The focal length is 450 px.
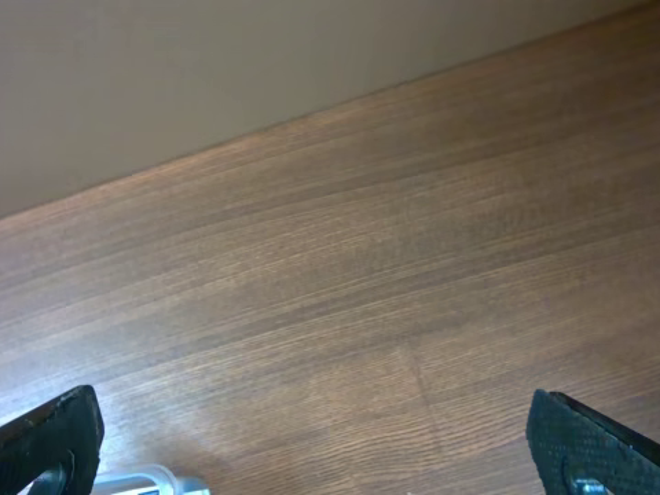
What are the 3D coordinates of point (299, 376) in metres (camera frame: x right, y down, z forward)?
(-0.028, 0.115, 0.399)

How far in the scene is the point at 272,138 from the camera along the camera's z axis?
51.8 cm

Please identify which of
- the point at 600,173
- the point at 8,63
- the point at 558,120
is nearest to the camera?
the point at 8,63

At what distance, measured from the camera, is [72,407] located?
8.3cm

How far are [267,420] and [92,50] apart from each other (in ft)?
1.142

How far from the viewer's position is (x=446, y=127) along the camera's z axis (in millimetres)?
496

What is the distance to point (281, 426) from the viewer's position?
382 mm

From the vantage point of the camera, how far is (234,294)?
0.440 meters

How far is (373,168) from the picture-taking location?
1.589 feet

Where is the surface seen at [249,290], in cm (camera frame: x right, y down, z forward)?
(-7.9, 4.3, 43.9)

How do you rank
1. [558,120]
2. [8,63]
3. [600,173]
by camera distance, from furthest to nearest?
[558,120], [600,173], [8,63]

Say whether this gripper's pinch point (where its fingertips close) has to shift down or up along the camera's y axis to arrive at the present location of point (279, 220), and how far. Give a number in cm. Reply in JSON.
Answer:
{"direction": "up", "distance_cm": 6.3}

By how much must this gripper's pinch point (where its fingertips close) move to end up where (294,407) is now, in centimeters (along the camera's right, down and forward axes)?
(-2.9, 10.5, 29.3)

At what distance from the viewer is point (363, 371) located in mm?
394

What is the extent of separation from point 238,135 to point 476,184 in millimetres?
271

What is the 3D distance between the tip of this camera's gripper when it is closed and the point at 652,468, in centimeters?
5.7

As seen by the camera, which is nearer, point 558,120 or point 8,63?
point 8,63

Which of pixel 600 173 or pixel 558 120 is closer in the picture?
pixel 600 173

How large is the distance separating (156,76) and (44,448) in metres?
0.406

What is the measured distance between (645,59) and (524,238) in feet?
0.911

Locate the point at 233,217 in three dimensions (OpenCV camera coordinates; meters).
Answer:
(-0.104, -0.032, 0.478)

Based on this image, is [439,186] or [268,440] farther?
[439,186]

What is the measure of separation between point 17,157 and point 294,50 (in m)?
0.299

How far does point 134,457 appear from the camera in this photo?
1.263 feet

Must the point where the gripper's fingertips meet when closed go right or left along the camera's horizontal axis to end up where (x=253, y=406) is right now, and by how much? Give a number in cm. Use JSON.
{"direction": "left", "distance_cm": 6.6}

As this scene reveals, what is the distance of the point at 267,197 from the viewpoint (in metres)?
0.484

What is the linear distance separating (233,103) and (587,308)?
398 millimetres
